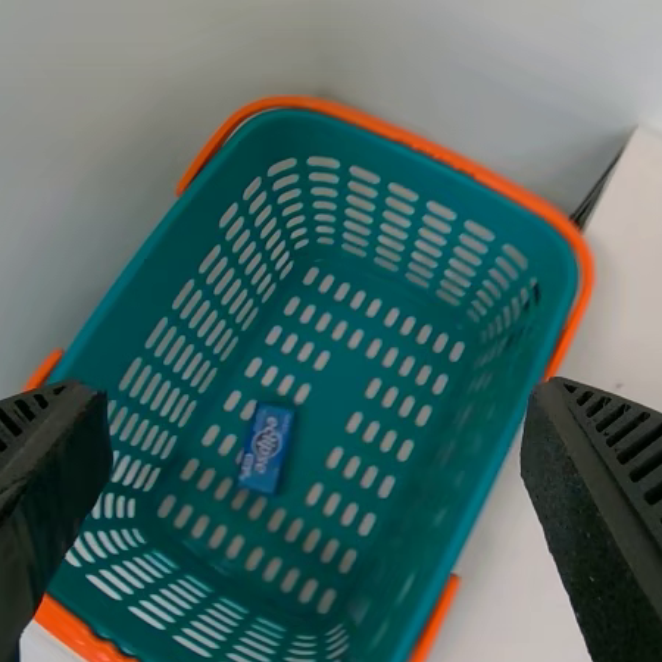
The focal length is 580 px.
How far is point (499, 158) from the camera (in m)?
0.58
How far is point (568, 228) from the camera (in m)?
0.39
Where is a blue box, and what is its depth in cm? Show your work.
Position in the image: (269, 434)
Opposite edges: (254, 488), (277, 406)
Span in the image = sqrt((277 - 254)**2 + (488 - 406)**2) = 85 px
Actual span ~ 7.4 cm
Distance = focal length * actual span / span in the image = 580 * 7.4 / 85 = 50.5 cm
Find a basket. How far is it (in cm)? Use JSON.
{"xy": [342, 272], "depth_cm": 58.4}
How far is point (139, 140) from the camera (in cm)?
48.5
